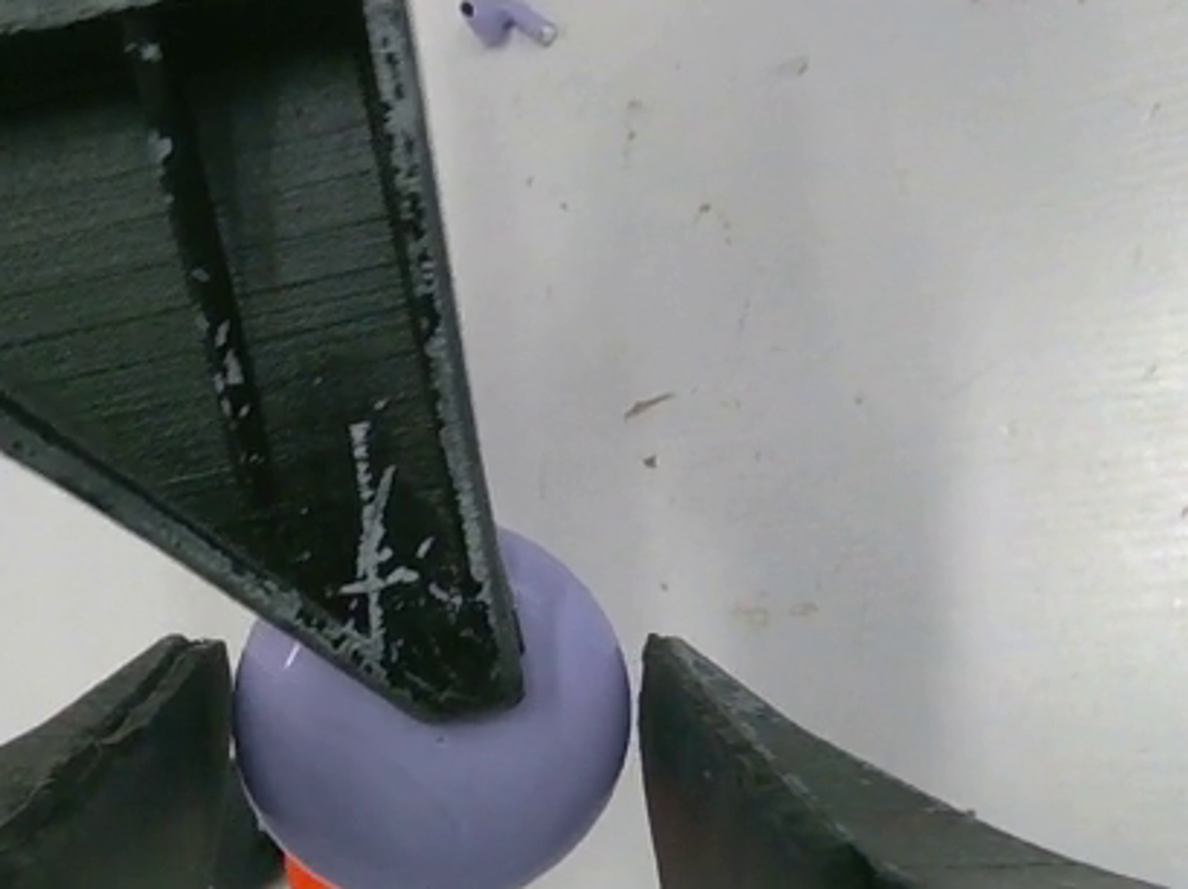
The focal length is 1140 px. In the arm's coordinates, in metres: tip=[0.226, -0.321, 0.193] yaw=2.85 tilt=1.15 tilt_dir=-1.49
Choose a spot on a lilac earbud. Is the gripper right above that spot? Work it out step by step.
Lilac earbud: pixel (495, 15)
Where the gripper would land: (874, 678)
Offset right in the image ≈ -0.102 m
Offset up in the image ≈ 0.208 m
Image right, in the arm's axes = (cos(yaw), sin(yaw)) = (cos(2.85), sin(2.85)) = (-0.958, 0.287)
Image up, in the arm's axes = (-sin(yaw), cos(yaw)) = (-0.287, -0.958)
Move = offset right × image right + offset up × image up = -0.102 × (-0.958, 0.287) + 0.208 × (-0.287, -0.958) = (0.038, -0.229) m
Goal = tip + move = (0.226, -0.321) + (0.038, -0.229) = (0.264, -0.550) m
Distance to move = √(0.038² + (-0.229)²) = 0.232 m
Lined up (within 0.02 m)? 0.232 ≥ 0.02, so no
